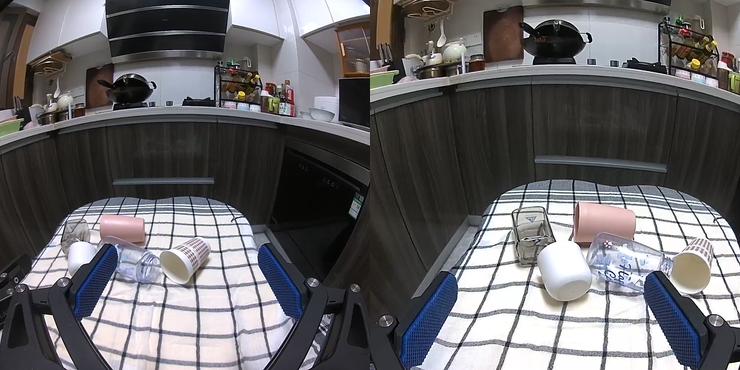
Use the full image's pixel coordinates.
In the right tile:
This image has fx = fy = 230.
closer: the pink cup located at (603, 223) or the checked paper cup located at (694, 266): the checked paper cup
